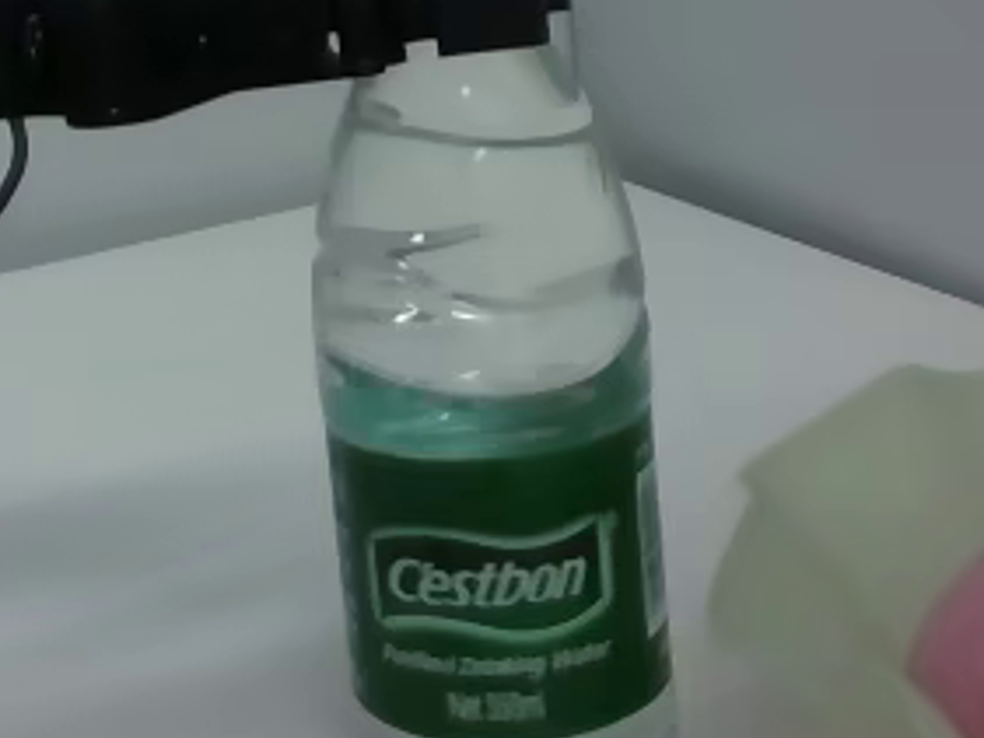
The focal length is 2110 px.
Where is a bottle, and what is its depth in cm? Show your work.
Location: (477, 292)
Edges: (333, 470), (650, 438)
Span in pixels = sqrt((650 - 333)^2 + (470 - 438)^2) = 319 px
Real span: about 5.5 cm
Distance from the camera = focal length * real span / span in pixels = 2110 * 5.5 / 319 = 36.4 cm
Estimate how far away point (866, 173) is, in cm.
70.2
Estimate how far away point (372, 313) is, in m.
0.35
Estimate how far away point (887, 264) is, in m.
0.70
